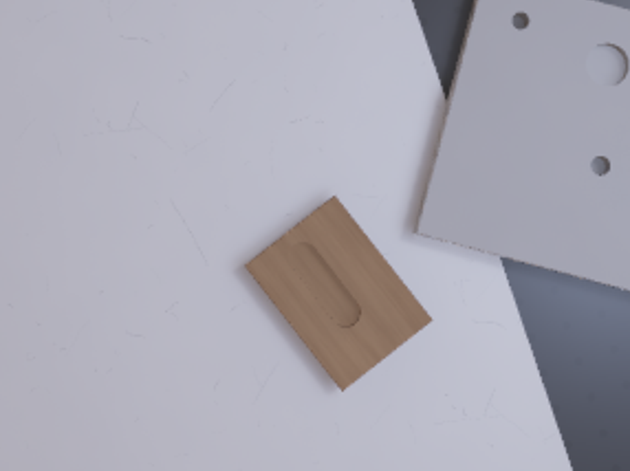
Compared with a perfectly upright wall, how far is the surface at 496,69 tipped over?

About 90°

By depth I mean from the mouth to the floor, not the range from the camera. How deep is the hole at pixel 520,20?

About 0.3 inches

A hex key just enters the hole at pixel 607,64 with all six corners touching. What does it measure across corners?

About 0.7 inches

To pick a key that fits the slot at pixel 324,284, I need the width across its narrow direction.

About 0.5 inches

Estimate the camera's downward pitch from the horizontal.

About 88°

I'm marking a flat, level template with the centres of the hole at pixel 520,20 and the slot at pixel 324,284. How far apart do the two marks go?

About 5.2 inches

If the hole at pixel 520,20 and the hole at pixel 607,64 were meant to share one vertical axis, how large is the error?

About 1.5 inches

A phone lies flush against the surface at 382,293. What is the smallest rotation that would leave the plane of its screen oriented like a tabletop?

About 0°

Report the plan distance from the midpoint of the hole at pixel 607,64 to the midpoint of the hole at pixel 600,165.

About 1.6 inches

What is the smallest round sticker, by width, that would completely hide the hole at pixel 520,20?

About 0.3 inches

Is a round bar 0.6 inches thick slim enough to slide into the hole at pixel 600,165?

No

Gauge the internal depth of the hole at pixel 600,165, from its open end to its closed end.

About 0.2 inches

